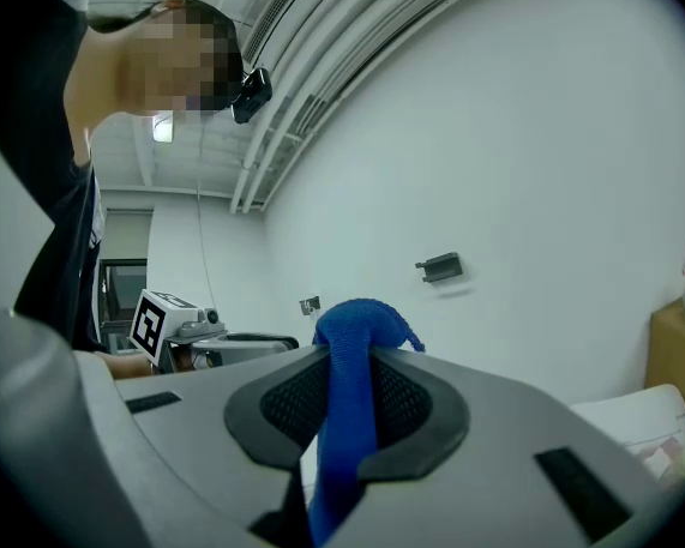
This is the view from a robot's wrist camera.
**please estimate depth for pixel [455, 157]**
62.9 cm

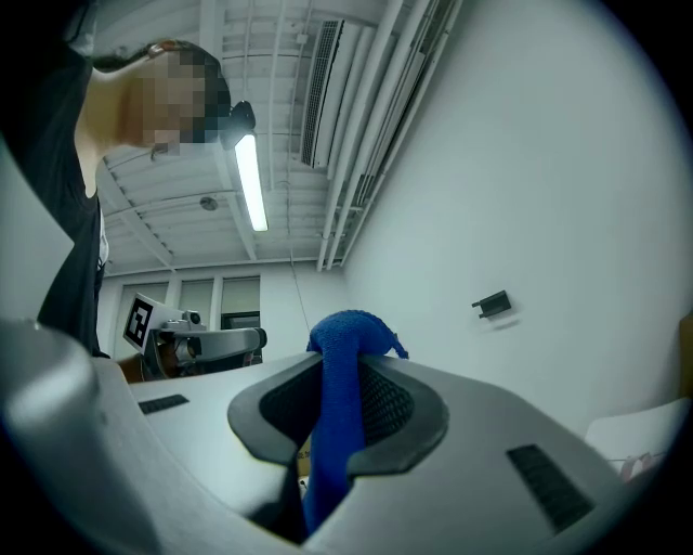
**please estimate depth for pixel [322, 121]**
105.8 cm

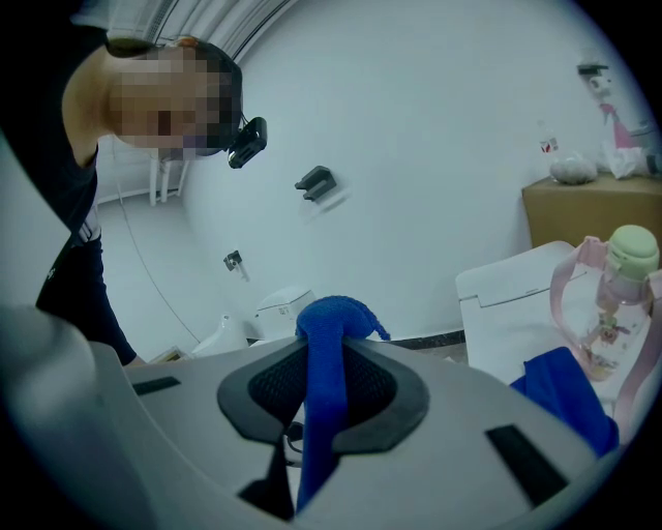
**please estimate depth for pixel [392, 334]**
83.4 cm

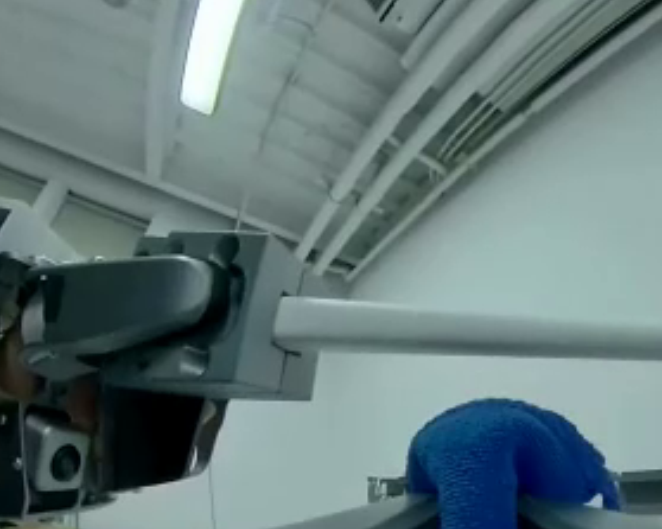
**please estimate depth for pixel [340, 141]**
227.3 cm

